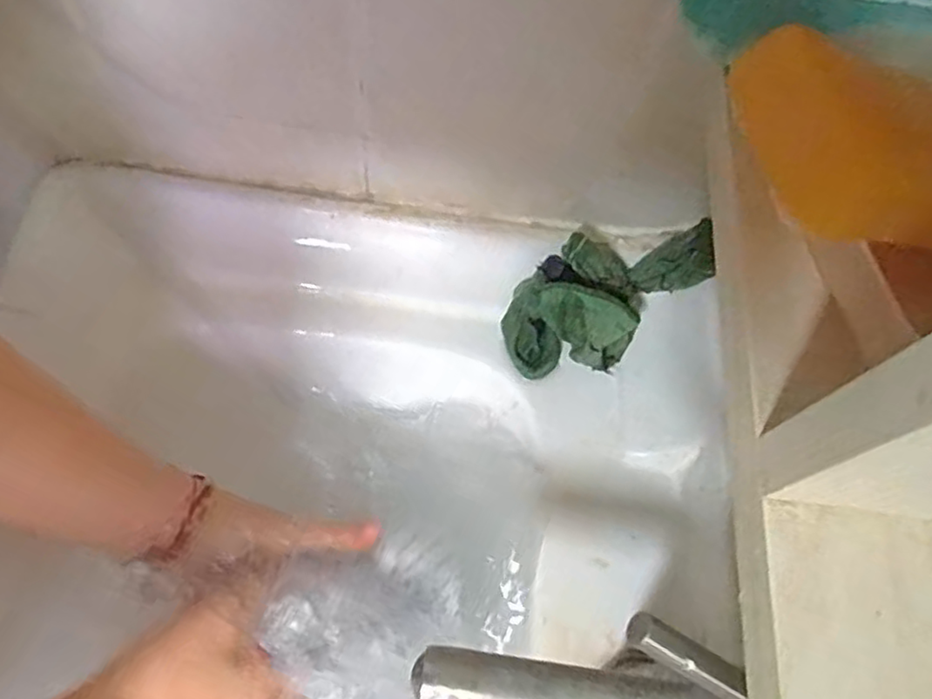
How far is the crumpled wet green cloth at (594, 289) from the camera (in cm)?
46.7
